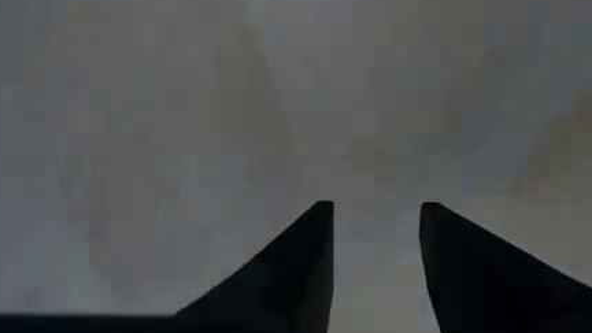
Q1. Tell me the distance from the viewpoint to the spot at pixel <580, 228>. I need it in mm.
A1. About 116 millimeters.

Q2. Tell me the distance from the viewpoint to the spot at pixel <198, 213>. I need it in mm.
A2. About 148 millimeters.

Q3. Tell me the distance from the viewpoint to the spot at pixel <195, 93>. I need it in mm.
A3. About 133 millimeters.

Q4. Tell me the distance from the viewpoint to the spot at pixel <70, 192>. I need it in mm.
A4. About 159 millimeters.

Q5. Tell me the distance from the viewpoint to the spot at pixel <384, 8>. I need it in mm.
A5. About 110 millimeters.

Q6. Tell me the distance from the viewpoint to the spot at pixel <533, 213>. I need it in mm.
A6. About 118 millimeters.

